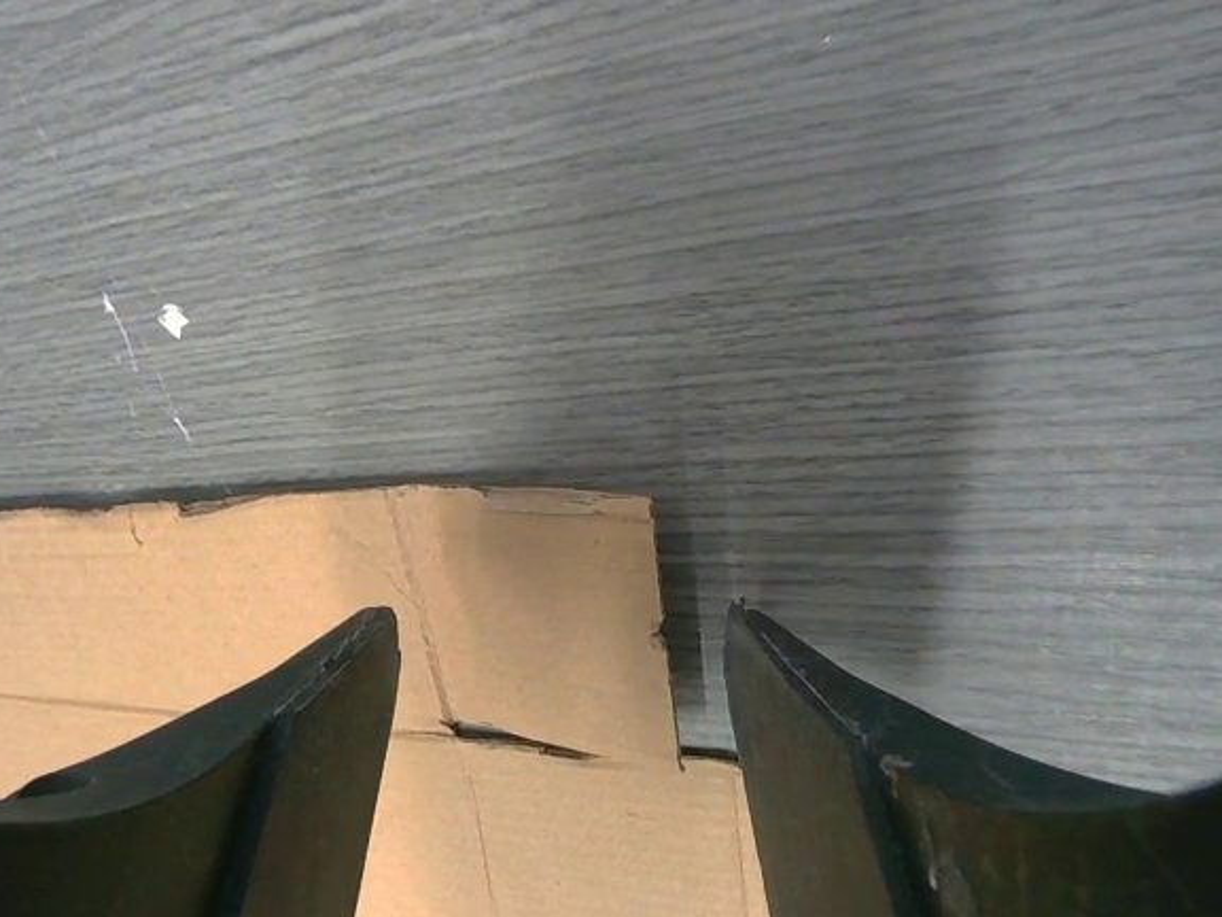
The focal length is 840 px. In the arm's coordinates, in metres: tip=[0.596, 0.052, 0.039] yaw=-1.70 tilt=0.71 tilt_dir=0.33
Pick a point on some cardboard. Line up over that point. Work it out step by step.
Cardboard: pixel (60, 631)
Where the gripper would land: (586, 588)
Gap right in the image ≈ -0.157 m
Gap up in the image ≈ -0.034 m
Image right, in the arm's axes = (cos(yaw), sin(yaw)) = (cos(-1.70), sin(-1.70)) = (-0.129, -0.992)
Image up, in the arm's axes = (-sin(yaw), cos(yaw)) = (0.992, -0.129)
Move = gap right × image right + gap up × image up = -0.157 × (-0.129, -0.992) + (-0.034) × (0.992, -0.129) = (-0.013, 0.160) m
Target = tip + move = (0.596, 0.052) + (-0.013, 0.160) = (0.583, 0.212) m
Length of the move = √((-0.013)² + 0.160²) = 0.161 m
Lined up to begin with (within 0.02 m)? 0.161 ≥ 0.02, so no
